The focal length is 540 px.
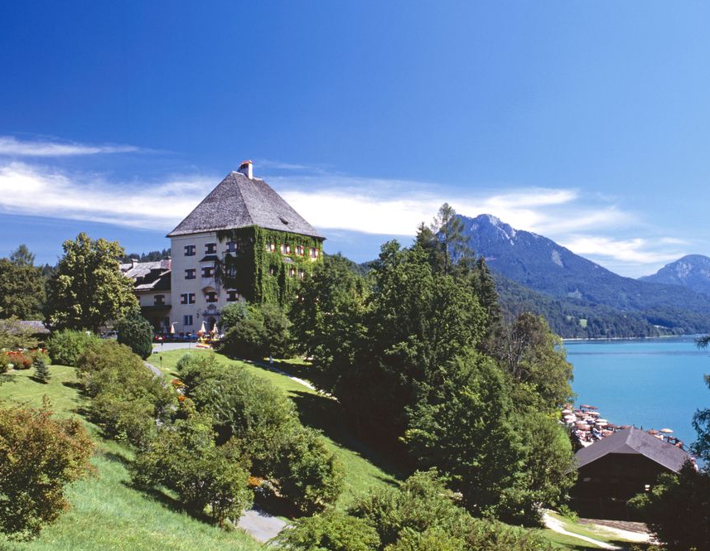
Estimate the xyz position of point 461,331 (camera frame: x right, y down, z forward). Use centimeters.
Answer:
(708, 377, 3575)

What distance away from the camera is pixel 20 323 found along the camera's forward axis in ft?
105

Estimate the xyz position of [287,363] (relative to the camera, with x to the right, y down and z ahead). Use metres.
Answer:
(-5.99, 7.89, 48.87)

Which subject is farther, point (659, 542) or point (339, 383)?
point (339, 383)

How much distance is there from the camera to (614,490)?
126 ft

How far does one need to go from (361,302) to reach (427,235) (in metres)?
17.9

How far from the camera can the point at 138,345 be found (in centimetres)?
3560

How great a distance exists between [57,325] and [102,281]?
4074 mm

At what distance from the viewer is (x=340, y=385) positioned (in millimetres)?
35557

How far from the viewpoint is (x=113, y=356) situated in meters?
26.0

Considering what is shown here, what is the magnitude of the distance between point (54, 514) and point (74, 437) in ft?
4.02

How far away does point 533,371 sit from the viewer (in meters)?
50.6

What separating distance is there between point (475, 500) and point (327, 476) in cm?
1065

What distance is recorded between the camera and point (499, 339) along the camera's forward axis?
53.6m

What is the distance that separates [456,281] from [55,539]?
134 feet

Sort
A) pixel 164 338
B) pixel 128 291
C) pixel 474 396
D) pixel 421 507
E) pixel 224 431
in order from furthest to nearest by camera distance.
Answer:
pixel 164 338 → pixel 128 291 → pixel 474 396 → pixel 224 431 → pixel 421 507

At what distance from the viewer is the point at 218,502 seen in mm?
16269

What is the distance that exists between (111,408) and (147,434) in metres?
1.84

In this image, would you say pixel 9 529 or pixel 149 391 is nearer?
pixel 9 529

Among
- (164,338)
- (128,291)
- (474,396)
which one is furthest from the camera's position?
(164,338)

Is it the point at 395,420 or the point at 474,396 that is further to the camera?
the point at 395,420

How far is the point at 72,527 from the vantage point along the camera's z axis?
12.0 meters

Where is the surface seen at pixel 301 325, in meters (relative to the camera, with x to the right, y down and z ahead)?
(-4.56, 4.32, 47.06)
